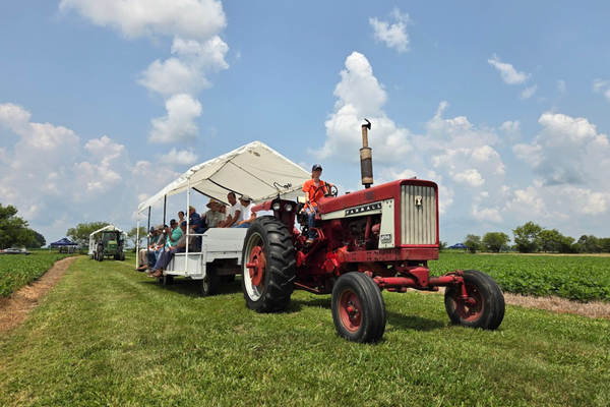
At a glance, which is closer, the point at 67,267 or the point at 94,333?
the point at 94,333

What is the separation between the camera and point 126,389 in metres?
2.83

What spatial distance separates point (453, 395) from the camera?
264 cm

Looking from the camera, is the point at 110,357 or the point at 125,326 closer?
the point at 110,357

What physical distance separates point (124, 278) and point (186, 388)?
11.5 meters

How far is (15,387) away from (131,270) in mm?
16356

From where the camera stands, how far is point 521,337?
4250mm

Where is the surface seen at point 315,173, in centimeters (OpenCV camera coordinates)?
(17, -49, 631)

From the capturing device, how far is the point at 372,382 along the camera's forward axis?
2.84 metres

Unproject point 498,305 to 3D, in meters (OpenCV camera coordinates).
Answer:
(2.21, 1.17, 4.41)

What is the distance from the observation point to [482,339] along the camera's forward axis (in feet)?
13.5

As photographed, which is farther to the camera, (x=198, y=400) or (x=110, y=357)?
(x=110, y=357)

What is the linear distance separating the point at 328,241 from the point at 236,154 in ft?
12.1

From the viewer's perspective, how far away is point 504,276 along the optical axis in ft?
35.3

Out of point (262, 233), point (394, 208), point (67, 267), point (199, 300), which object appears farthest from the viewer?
point (67, 267)

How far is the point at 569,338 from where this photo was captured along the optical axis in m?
4.43

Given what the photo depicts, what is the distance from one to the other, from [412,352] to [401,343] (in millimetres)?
315

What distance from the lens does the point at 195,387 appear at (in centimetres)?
282

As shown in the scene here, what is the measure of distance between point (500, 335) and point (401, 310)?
1766mm

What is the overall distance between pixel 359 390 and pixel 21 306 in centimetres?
793

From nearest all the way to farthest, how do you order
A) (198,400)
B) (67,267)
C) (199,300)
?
(198,400), (199,300), (67,267)

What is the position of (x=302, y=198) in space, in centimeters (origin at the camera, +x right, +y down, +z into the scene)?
(-4, -7, 631)

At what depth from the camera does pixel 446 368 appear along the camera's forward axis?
10.0 ft
